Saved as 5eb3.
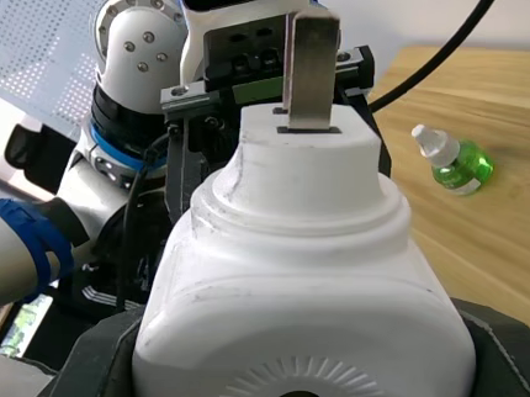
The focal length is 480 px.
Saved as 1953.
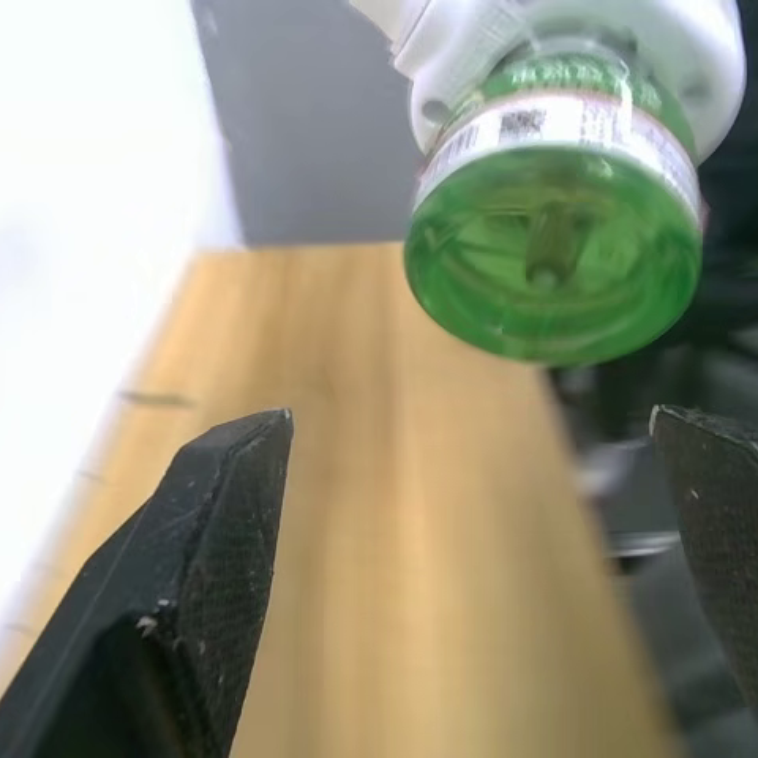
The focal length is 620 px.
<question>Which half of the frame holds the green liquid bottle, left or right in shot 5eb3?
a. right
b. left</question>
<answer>a</answer>
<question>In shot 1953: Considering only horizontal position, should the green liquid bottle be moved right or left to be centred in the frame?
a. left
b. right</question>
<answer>a</answer>
